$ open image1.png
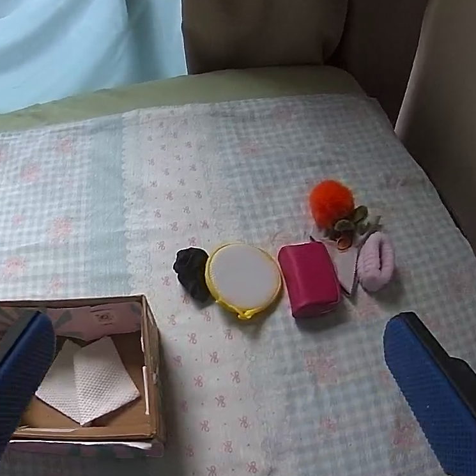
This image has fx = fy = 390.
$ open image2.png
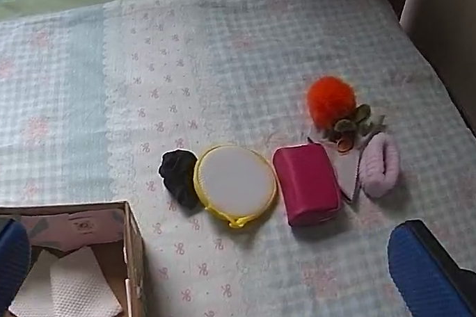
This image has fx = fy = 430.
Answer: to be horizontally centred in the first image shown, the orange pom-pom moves left.
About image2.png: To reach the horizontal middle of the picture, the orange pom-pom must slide left.
